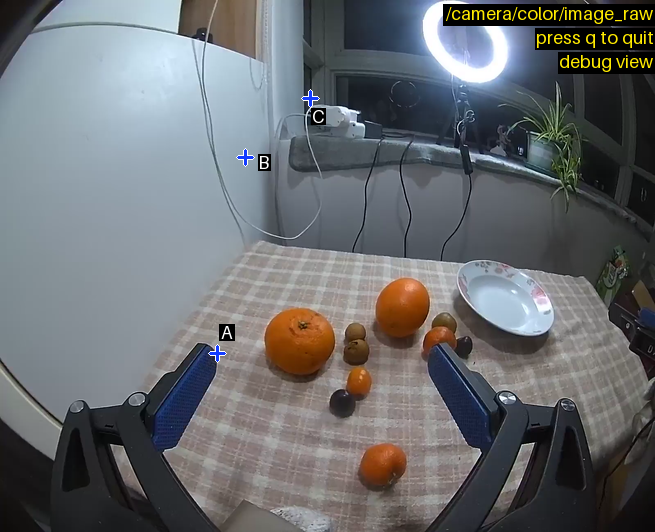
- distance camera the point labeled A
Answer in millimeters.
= 267
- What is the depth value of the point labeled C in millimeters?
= 1011
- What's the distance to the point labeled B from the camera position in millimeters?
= 433
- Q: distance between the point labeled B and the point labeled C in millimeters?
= 854
